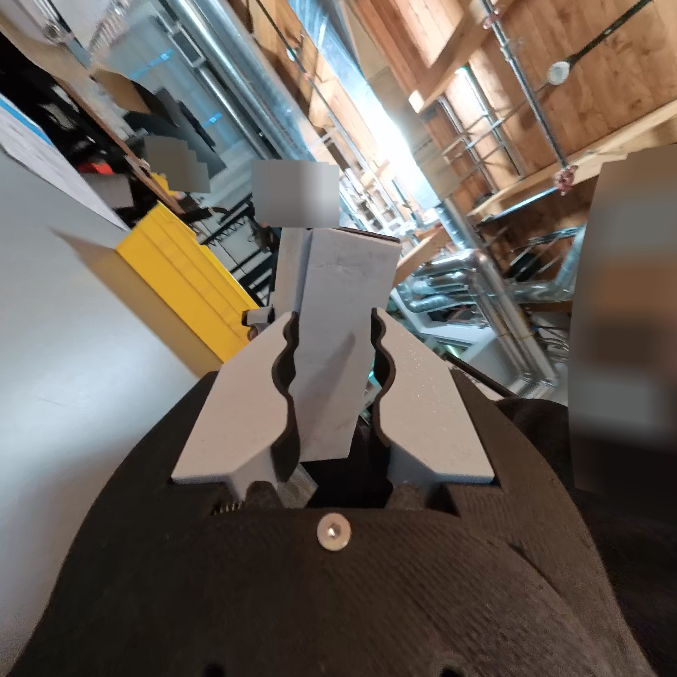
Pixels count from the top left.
- Estimate the distance from the camera to the point at [207, 431]. Use m.
- 0.073 metres.
- Which one's nearer, the point at [299, 43] or the yellow bin at [183, 267]?
- The yellow bin at [183, 267].
- Looking at this photo, is the white mailer box at [344, 285] or the white table at [54, 330] farther from where the picture was taken?
- The white table.
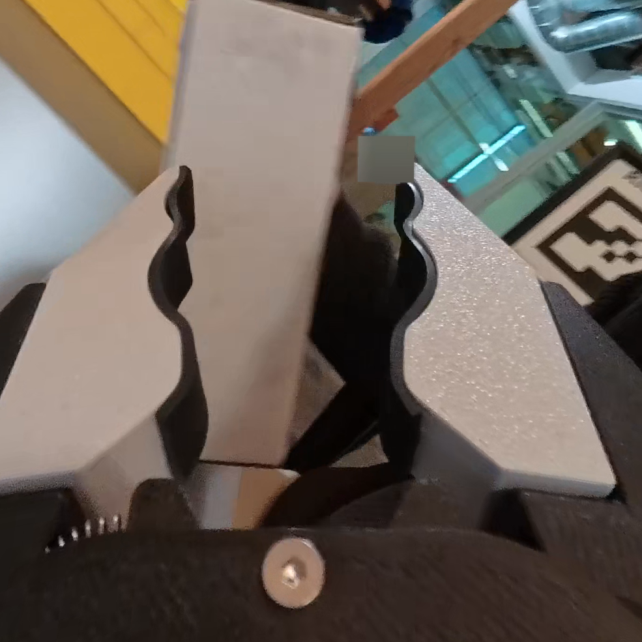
- Estimate the distance from the camera to the point at [259, 242]. Use m.
- 0.163 metres.
- Which one's nearer, the box at [259, 199] or the point at [564, 519]?
- The point at [564, 519].
- Looking at this photo, is the point at [612, 322] or the point at [414, 309] farther from where the picture was taken?
- The point at [612, 322].
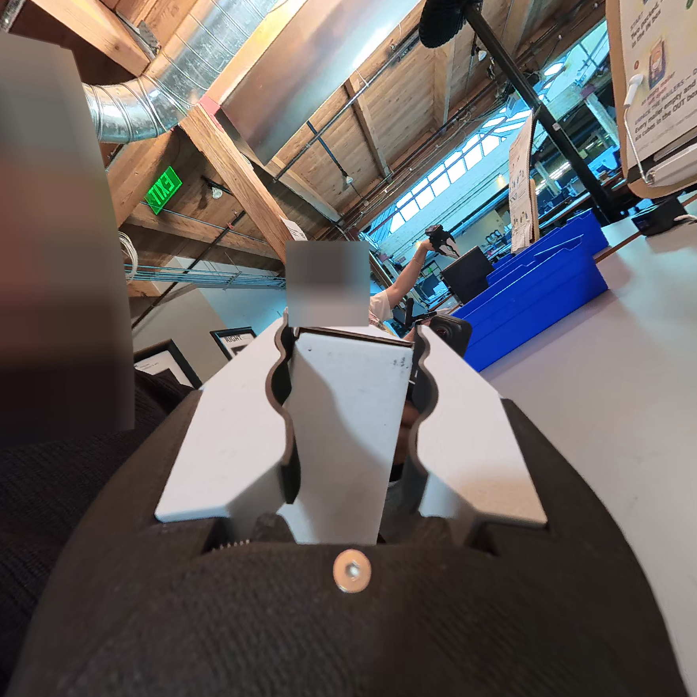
- Estimate the distance from the camera to the box at [348, 415]. Use m.
- 0.139 metres.
- Which one's nearer, the point at [584, 180] or the point at [565, 195]?
- The point at [584, 180].
- Looking at this photo, is the point at [233, 26] or the point at [464, 291] farther from where the picture was taken?
- The point at [233, 26].
